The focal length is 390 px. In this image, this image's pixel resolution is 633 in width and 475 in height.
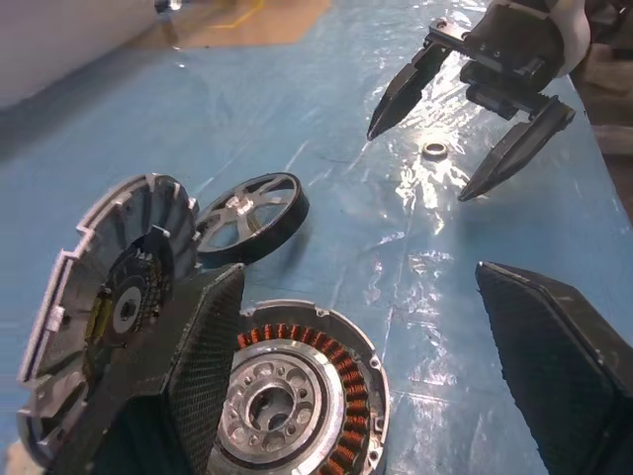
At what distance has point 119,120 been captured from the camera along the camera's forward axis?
1.553ft

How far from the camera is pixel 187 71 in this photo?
0.57 meters

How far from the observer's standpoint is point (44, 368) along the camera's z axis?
0.09 metres

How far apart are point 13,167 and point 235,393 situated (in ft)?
1.38

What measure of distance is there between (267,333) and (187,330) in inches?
4.38

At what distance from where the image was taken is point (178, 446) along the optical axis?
0.210 ft

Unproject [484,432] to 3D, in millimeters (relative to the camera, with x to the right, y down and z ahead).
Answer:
(70, 81, 163)

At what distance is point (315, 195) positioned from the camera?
0.30 meters

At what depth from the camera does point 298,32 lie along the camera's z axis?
63.0 cm

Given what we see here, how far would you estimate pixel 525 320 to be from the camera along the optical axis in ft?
0.26

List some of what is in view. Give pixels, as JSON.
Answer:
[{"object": "small metal ring", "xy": [433, 149]}]

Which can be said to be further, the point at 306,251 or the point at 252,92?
the point at 252,92

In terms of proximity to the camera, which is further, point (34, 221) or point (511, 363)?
point (34, 221)

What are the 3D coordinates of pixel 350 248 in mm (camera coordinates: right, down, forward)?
(21, 6, 253)

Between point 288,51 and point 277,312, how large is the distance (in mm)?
489

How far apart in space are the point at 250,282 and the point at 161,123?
0.963ft

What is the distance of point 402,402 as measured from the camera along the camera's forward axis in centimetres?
17.8

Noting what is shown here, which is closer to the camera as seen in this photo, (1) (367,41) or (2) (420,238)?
(2) (420,238)
